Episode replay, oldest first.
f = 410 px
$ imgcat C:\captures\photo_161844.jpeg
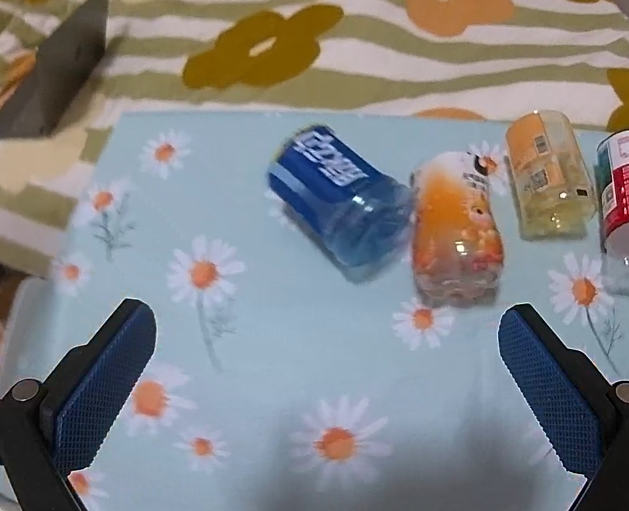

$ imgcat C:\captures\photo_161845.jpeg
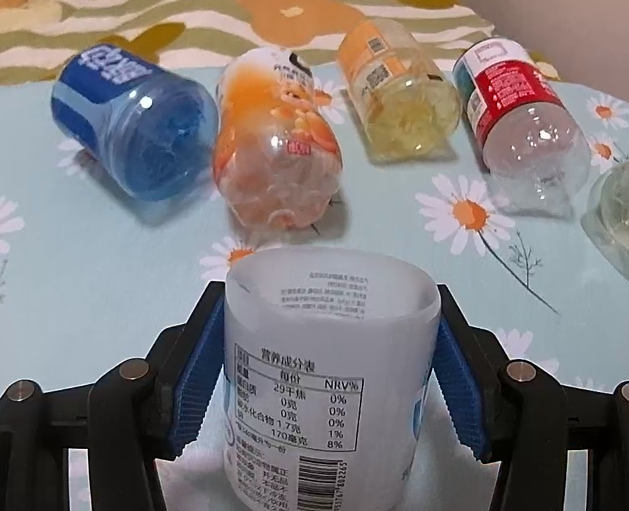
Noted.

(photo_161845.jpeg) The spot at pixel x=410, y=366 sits 90 mm from the camera.
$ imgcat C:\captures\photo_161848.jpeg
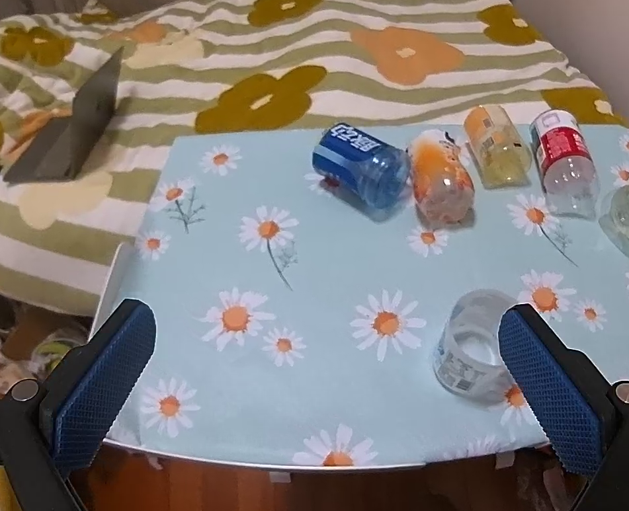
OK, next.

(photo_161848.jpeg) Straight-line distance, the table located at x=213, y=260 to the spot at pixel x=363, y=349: 169 mm.
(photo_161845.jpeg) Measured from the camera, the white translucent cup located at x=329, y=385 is 85 mm away.
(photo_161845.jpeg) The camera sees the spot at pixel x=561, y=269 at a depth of 203 mm.
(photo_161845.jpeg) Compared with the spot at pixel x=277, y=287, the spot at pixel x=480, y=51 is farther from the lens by 137 mm.
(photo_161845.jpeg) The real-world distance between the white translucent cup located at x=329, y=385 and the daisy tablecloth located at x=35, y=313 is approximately 156 mm.
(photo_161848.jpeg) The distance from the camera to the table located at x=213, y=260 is 397 mm.
